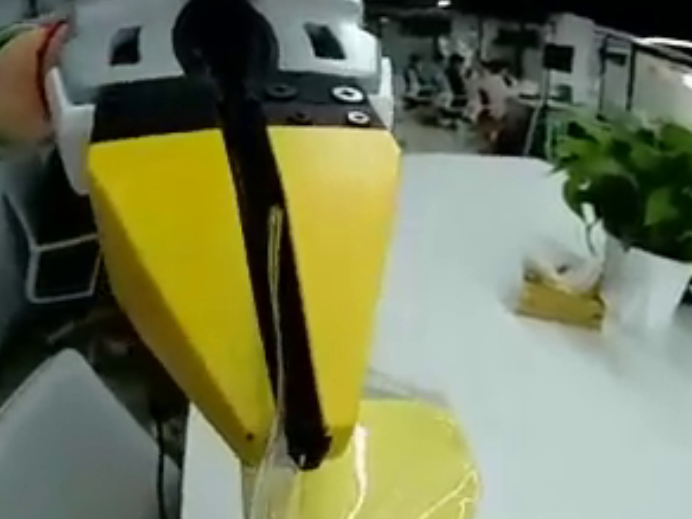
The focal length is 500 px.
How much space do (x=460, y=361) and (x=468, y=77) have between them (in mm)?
5776

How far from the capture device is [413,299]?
2.467 ft

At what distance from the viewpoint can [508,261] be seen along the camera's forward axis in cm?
89.9

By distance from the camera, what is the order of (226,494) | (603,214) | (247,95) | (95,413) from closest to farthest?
(247,95), (95,413), (226,494), (603,214)

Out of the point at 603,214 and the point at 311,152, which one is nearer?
the point at 311,152

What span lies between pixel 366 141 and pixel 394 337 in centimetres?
57.5

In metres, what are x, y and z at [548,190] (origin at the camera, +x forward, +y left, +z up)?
(1.437, -0.608, 0.231)

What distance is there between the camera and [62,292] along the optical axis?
1765 millimetres

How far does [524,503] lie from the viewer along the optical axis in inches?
15.33

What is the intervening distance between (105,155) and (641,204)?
696mm

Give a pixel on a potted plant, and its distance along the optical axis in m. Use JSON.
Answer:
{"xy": [671, 202], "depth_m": 0.562}

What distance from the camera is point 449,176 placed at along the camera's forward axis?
5.012 feet

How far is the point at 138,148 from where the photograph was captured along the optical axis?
0.079 meters

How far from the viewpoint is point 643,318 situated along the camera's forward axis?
2.184 feet

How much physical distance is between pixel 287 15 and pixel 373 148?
53 mm

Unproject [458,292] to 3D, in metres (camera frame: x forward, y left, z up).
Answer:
(0.777, -0.177, -0.049)

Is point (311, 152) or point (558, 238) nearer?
point (311, 152)

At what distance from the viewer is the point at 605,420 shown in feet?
1.602
